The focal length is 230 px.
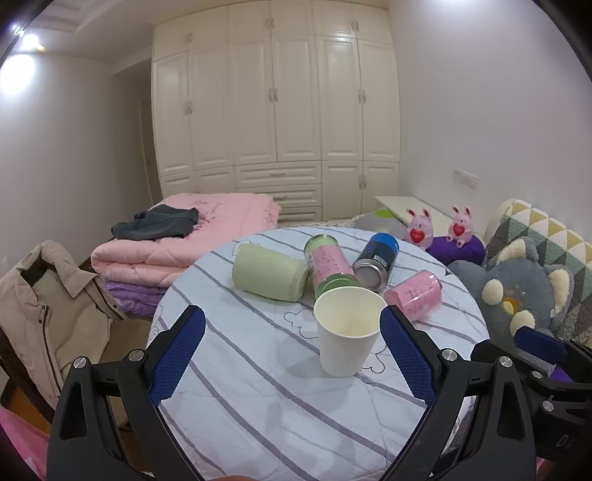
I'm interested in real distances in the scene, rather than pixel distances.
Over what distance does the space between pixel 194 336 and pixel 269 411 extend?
0.155 meters

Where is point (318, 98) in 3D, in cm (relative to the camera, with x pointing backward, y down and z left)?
(-172.3, -127.8, -23.9)

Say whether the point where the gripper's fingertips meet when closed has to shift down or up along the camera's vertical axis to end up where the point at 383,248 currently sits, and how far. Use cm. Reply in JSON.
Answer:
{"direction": "up", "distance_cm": 2.5}

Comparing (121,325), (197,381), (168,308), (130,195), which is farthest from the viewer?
(130,195)

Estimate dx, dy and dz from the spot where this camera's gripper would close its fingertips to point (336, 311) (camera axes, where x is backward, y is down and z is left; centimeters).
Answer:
(-10.2, 3.8, -4.8)

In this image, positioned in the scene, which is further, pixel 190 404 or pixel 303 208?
pixel 303 208

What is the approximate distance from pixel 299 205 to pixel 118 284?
1.659m

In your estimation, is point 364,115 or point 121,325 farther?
point 364,115

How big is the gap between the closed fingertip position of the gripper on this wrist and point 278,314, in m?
0.208

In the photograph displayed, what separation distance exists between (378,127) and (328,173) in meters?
0.672

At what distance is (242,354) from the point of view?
25.5 cm

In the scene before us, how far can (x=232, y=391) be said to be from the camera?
0.204 metres

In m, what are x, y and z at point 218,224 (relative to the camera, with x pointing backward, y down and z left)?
(-1.115, -0.096, 0.369)

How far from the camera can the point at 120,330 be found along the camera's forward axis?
2.007ft

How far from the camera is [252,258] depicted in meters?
0.344

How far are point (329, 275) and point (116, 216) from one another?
10.504ft

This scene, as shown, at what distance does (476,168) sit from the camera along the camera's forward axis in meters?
0.974

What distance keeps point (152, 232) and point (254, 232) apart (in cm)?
50.5

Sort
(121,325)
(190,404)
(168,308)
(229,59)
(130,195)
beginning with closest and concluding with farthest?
(190,404) < (168,308) < (121,325) < (229,59) < (130,195)

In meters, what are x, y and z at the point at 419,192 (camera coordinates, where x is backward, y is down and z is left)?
(-1.689, -0.435, -1.095)

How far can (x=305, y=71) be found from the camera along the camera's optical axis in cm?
160.5

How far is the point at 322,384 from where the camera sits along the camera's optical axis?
21.3 cm

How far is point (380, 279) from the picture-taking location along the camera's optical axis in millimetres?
334

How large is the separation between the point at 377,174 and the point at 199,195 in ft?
5.287

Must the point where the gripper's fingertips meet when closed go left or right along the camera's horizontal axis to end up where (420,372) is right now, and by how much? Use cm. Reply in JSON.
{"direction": "right", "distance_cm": 4.9}

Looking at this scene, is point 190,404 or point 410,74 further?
point 410,74

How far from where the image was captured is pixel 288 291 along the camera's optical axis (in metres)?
0.327
